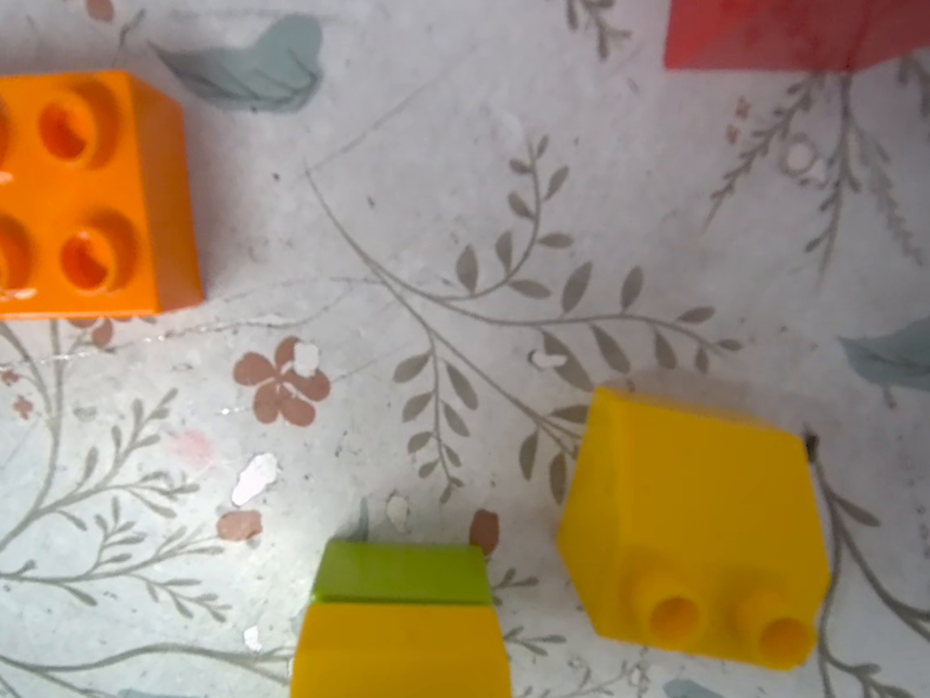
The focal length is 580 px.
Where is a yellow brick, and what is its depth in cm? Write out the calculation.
Location: (691, 541)
Edge pixels: (673, 650), (722, 415)
Size in pixels = sqrt((722 - 673)**2 + (650 - 415)**2) = 240 px
True size ~ 3.7 cm
Depth = focal length * true size / size in pixels = 580 * 3.7 / 240 = 8.9 cm
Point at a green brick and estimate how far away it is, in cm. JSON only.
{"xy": [401, 574], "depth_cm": 10.4}
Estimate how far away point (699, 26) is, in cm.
8.4
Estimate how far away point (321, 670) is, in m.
0.082
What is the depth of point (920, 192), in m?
0.098
